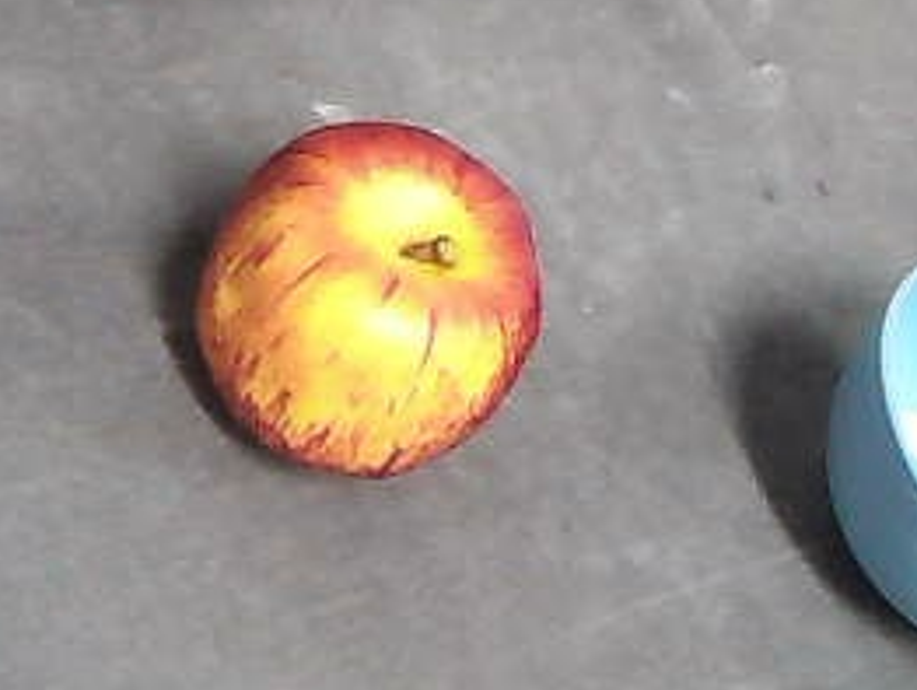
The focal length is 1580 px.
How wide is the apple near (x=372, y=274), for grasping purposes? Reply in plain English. About 2.8 in.
